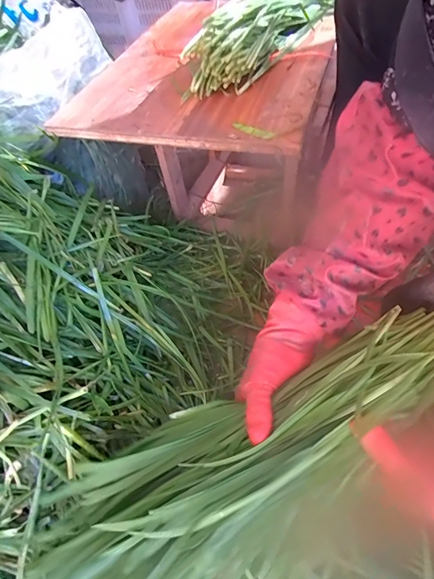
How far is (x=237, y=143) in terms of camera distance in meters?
0.437

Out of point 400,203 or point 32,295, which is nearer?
point 400,203

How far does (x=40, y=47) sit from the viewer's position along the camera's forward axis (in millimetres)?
509

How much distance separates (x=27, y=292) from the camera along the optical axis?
42.9 centimetres

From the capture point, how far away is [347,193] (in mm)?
311

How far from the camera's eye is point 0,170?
0.467m

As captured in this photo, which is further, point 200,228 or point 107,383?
point 200,228

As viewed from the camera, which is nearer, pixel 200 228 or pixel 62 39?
pixel 62 39

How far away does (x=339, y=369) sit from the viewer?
12.26 inches

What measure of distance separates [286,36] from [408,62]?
0.446m

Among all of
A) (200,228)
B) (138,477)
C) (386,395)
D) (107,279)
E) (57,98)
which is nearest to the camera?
(386,395)

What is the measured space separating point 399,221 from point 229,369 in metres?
0.340

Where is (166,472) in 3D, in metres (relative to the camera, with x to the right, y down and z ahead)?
(-0.046, 0.166, 0.315)

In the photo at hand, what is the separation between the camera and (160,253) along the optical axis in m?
0.629

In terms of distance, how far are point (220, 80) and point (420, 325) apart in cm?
42.2

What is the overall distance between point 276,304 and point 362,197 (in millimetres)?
131

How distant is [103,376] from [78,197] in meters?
0.358

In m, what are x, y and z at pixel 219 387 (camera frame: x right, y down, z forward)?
(0.003, 0.147, 0.516)

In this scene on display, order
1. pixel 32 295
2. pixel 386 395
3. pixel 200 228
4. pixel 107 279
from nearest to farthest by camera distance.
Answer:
pixel 386 395
pixel 32 295
pixel 107 279
pixel 200 228

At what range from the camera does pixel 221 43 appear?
484 millimetres

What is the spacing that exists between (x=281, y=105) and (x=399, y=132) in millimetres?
250

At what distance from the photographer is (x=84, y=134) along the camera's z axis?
19.81 inches

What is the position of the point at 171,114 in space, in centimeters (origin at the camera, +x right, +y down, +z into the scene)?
(-6.5, -25.1, 49.7)
